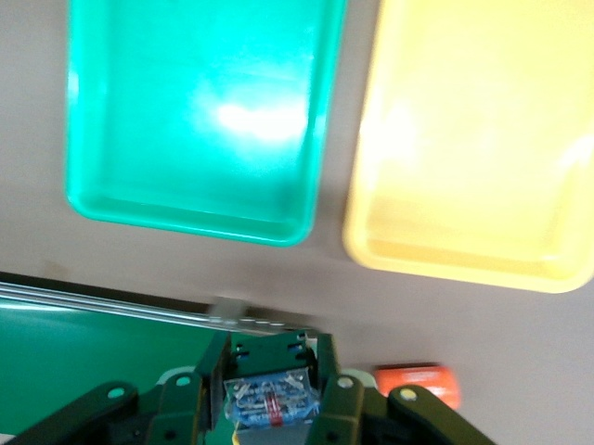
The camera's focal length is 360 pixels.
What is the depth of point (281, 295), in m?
0.409
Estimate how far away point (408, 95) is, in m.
0.364
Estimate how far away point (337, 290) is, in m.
0.408
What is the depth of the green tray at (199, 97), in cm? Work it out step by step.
Actual size ≈ 25.3 cm
Edges: (68, 116), (325, 123)
Size in the image = √((325 - 68)² + (123 - 116)²) = 257 px
Depth = focal length · actual size / size in the image = 360 · 25.3 / 257 = 35.4 cm
